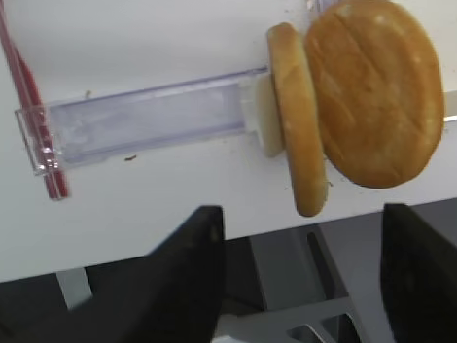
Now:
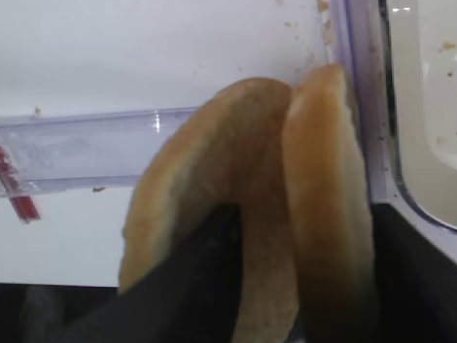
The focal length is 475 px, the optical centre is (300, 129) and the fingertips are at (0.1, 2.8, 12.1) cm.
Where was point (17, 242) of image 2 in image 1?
[49, 221]
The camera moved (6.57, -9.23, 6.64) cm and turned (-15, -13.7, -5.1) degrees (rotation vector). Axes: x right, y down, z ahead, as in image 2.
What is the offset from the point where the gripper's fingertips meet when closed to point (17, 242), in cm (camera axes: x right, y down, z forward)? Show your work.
In image 1: (49, 221)
Lens distortion: small
Without the rotation = (49, 221) rotated by (15, 13.7, 5.1) degrees = (181, 77)
Disparity in y = 77 − 242 = -165 px
Pixels from centre = 77 − 129 = -52 px
Depth = (focal length × move down − pixels from centre × move ahead) ÷ disparity = (475 × (-9.23) − (-52) × 6.64) ÷ (-165) = (-4384.25 − (-345.28)) ÷ (-165) = -4038.97 ÷ (-165) = 24.5 cm
Right of the camera ≈ -14.4 cm
Down from the camera ≈ 5.8 cm
Offset = (right, down, depth) − fingertips = (-14.4, 5.8, 24.5) − (0.1, 2.8, 12.1) = (-14.5, 3.0, 12.4) cm
Between the fingers? no
